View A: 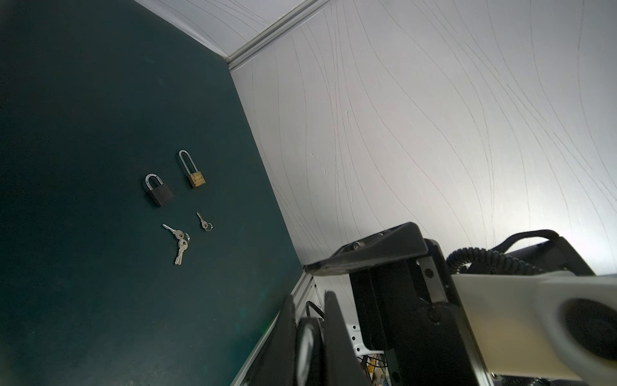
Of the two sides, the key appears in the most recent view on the left.
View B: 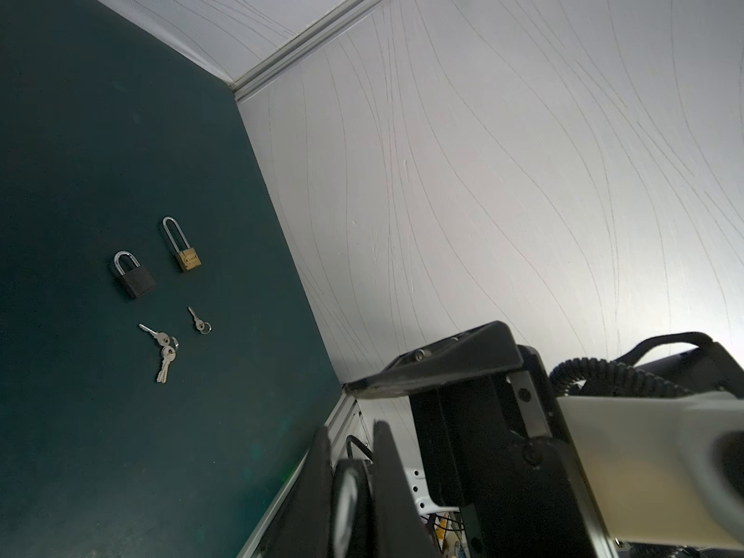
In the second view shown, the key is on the left.
